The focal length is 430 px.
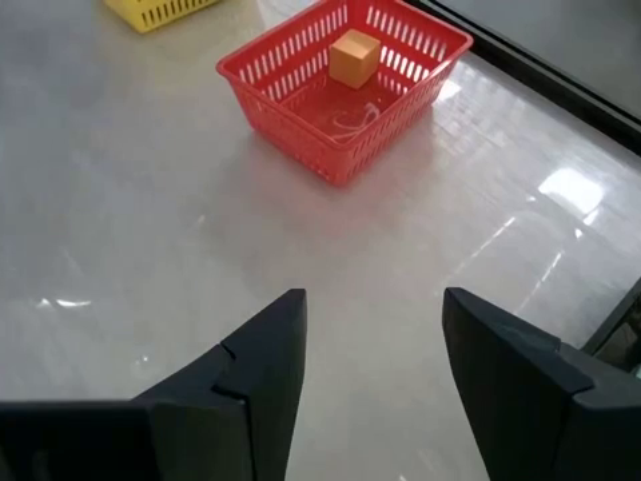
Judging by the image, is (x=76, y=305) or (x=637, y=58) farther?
(x=637, y=58)

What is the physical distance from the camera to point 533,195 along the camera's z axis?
0.993ft

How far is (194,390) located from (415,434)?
19.1cm

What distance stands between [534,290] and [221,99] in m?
0.273

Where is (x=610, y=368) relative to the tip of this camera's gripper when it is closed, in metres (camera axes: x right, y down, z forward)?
(0.029, 0.002, -0.043)

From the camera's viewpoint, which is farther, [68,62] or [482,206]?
[68,62]

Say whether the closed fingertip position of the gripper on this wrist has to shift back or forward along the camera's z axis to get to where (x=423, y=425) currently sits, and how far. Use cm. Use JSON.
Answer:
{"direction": "forward", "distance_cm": 11.5}

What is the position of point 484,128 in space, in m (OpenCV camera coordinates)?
(0.130, -0.089, 0.337)

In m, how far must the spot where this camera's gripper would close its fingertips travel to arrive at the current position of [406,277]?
0.165

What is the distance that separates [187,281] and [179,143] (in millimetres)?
116

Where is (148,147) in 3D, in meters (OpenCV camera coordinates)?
(-0.125, -0.068, 0.324)

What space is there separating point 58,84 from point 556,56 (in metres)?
2.024

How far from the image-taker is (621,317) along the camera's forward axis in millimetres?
196

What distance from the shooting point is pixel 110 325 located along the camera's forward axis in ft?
0.827

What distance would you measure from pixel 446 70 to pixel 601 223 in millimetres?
153

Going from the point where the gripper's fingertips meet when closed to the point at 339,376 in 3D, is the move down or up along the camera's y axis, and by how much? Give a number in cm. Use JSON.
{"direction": "down", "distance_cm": 5.6}

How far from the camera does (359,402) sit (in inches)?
9.03

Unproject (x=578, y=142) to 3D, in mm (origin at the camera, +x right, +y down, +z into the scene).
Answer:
(206, -78, 331)

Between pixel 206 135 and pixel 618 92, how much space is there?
196.3cm

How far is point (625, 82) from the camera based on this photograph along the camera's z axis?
173.1cm

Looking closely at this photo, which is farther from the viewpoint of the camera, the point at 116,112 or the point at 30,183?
the point at 116,112

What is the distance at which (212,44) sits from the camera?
39.0 centimetres

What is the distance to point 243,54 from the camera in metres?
0.293

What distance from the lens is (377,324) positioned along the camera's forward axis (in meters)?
0.253

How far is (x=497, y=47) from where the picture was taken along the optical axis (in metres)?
0.370

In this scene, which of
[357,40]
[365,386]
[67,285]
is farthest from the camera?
[357,40]

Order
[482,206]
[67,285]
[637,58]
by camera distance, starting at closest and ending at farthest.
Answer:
1. [67,285]
2. [482,206]
3. [637,58]
